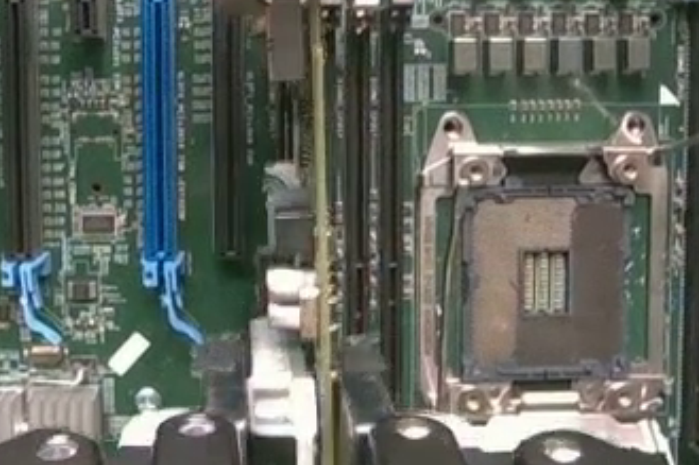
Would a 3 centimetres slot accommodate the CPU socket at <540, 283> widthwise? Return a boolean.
False
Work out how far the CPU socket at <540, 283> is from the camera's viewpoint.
10.0 inches.
